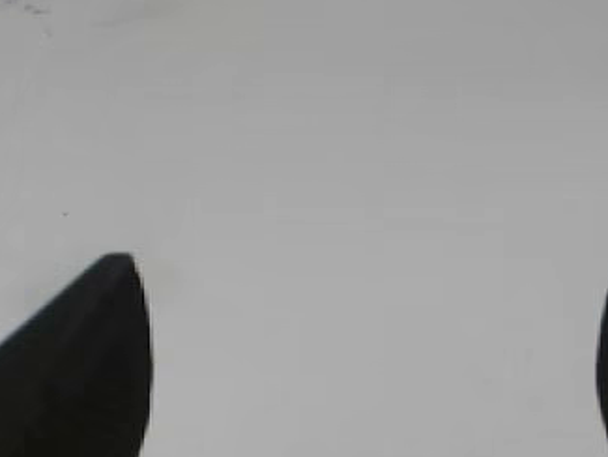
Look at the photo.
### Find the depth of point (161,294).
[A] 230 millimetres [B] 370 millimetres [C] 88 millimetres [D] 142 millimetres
[B] 370 millimetres

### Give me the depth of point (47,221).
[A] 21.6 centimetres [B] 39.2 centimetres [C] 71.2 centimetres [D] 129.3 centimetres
[B] 39.2 centimetres

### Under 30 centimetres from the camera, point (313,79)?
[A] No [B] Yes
[A] No

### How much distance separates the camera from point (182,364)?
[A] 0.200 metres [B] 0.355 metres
[B] 0.355 metres

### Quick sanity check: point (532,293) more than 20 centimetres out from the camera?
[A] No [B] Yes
[B] Yes

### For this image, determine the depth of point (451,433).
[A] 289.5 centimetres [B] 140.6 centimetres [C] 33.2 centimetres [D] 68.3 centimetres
[C] 33.2 centimetres

